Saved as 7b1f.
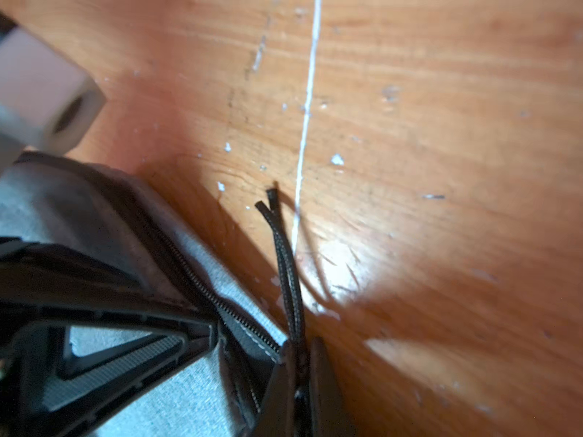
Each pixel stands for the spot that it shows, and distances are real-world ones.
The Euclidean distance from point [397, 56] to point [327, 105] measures 2.3 cm.
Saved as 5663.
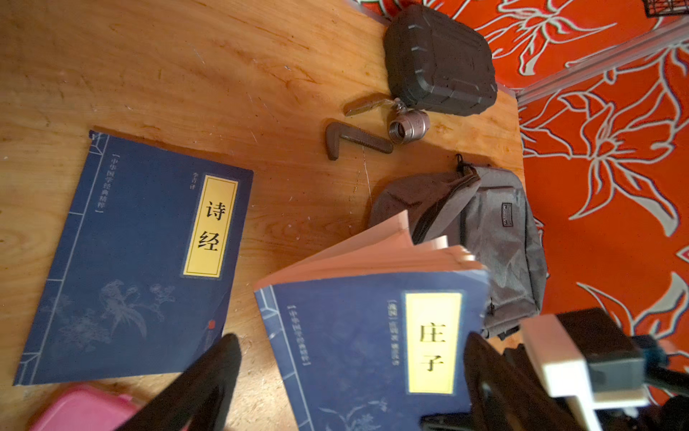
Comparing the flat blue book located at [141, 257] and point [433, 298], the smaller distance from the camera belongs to point [433, 298].
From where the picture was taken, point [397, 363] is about 16.2 cm away.
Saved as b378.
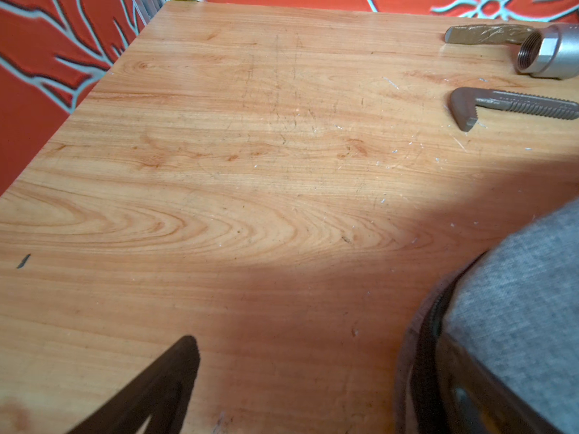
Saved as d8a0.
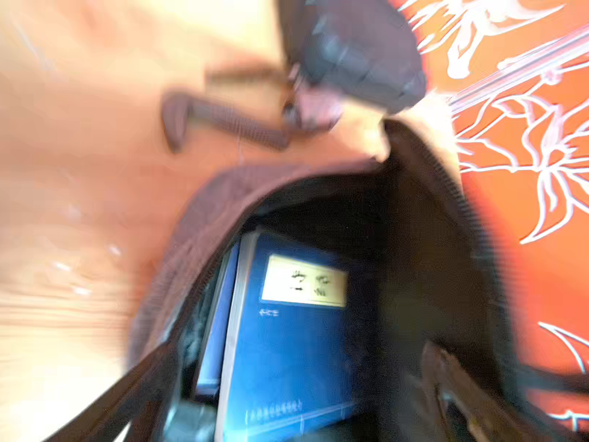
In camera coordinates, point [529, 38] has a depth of 48.1 cm.
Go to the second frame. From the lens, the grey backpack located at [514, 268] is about 52.1 cm away.
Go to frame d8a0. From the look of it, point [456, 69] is 54.8 cm from the camera.
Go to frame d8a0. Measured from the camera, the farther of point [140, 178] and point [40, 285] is point [140, 178].
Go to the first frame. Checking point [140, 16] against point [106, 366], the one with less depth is point [106, 366].
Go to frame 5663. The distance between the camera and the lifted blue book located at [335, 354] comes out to 16.2 cm.
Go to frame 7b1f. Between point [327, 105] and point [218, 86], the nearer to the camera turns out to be point [327, 105].
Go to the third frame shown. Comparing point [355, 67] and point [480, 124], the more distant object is point [355, 67].
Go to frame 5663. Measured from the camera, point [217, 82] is 27.1 cm away.
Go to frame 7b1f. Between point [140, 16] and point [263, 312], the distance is 16.1 cm.
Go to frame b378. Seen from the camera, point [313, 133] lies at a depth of 22.8 cm.
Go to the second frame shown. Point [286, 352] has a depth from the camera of 16.3 cm.
